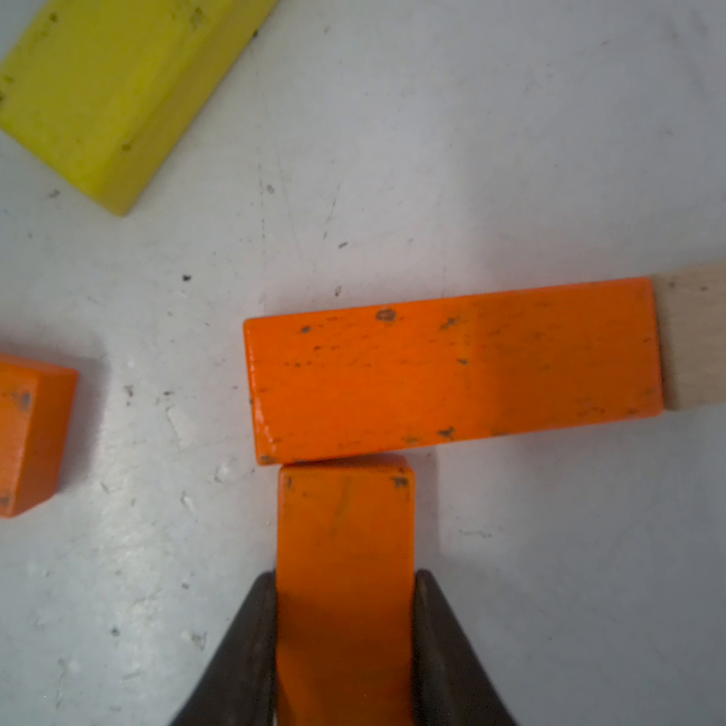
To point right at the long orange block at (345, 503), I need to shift 0 inches to the left and 1 inch up.
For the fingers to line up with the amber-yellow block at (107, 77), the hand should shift 2 inches to the left.
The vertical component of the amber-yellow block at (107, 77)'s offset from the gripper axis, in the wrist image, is 4 inches up.
